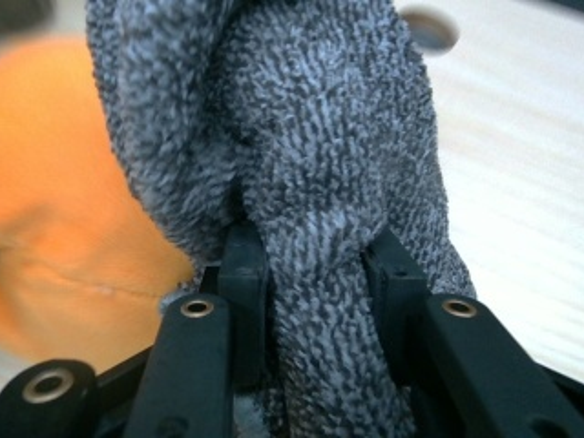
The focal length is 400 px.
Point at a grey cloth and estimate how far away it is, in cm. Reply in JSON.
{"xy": [265, 93], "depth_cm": 7.4}
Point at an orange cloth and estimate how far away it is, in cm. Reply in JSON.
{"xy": [15, 187], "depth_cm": 11.5}
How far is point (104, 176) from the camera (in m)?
0.100
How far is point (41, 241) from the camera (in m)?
0.100
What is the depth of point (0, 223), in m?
0.113
